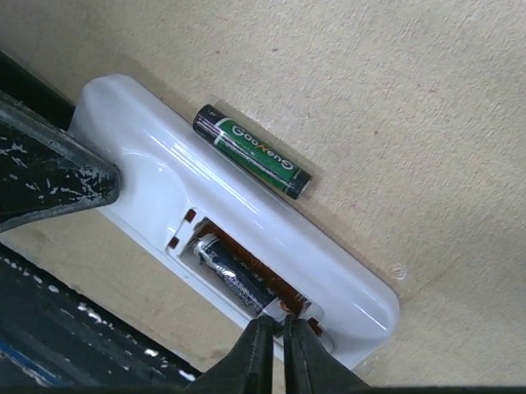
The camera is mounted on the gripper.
Left or right of the claw is the green-labelled battery located at (x=245, y=148)?

left

How far is the green-labelled battery located at (x=245, y=148) in front of your fingers, counting only the direction they point? Answer in centimeters.

3.8

